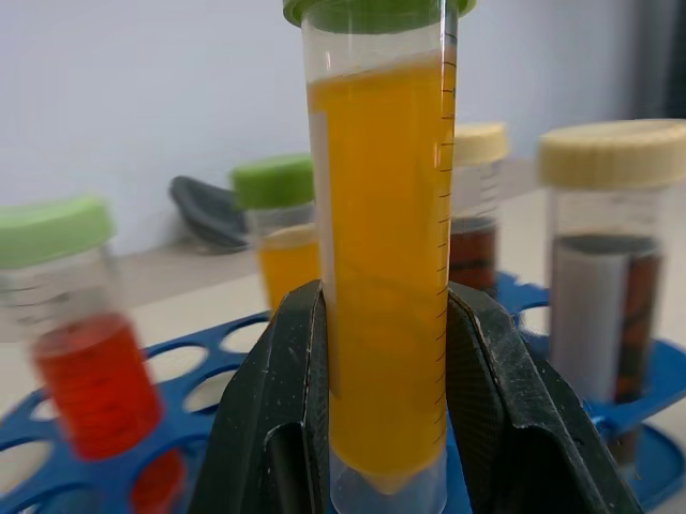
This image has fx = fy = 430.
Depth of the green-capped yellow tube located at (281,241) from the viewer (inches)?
5.9 inches

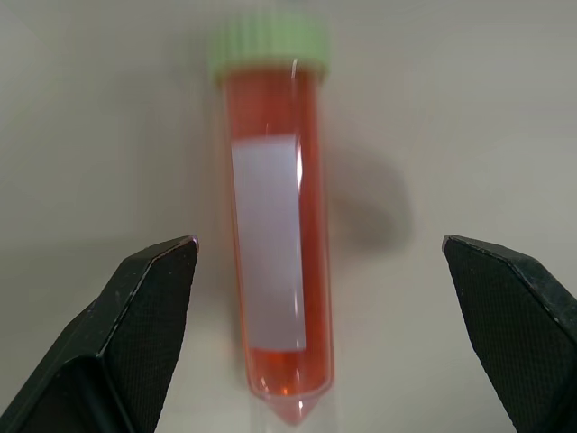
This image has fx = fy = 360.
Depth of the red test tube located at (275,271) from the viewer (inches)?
4.1 inches

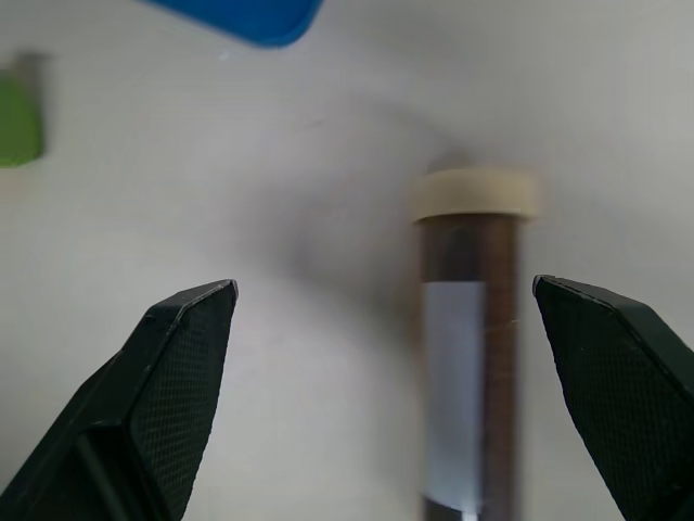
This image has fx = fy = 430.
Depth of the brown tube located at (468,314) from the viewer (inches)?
4.5 inches

